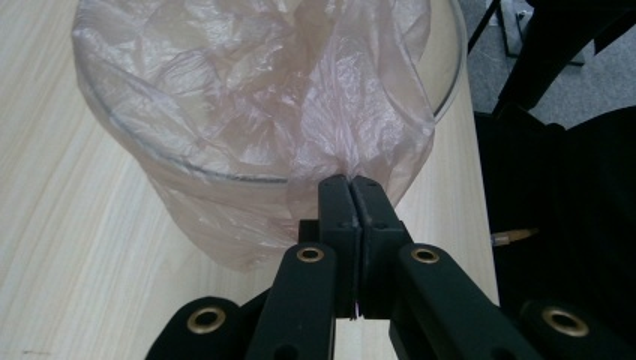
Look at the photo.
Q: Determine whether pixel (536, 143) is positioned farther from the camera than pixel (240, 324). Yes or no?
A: Yes.
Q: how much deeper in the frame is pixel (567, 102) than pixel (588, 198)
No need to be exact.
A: 34 inches.
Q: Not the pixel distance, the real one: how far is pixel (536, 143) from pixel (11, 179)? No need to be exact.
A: 22 inches.
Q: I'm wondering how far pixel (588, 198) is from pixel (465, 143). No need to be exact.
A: 5 inches.
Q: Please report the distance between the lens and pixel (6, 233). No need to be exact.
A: 10 inches.
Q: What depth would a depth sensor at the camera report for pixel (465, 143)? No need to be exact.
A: 12 inches.
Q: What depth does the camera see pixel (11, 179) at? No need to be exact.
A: 11 inches.
